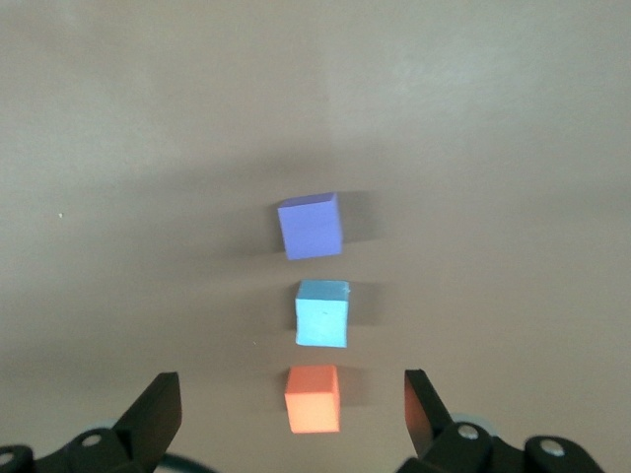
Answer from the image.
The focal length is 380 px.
In this photo, of the spot at <371, 41> and the spot at <286, 357>, the one closer to the camera is the spot at <371, 41>.
In this image, the depth of the spot at <376, 331> is roughly 512 millimeters.
Relative to the camera, the spot at <575, 128> sits at a depth of 413 millimeters.
The spot at <25, 58> appears at a camera distance of 450 millimeters.
The estimated distance from the spot at <376, 331> to the spot at <192, 200> is 295 millimeters.
The camera is separated from the spot at <598, 25> by 383 millimeters.
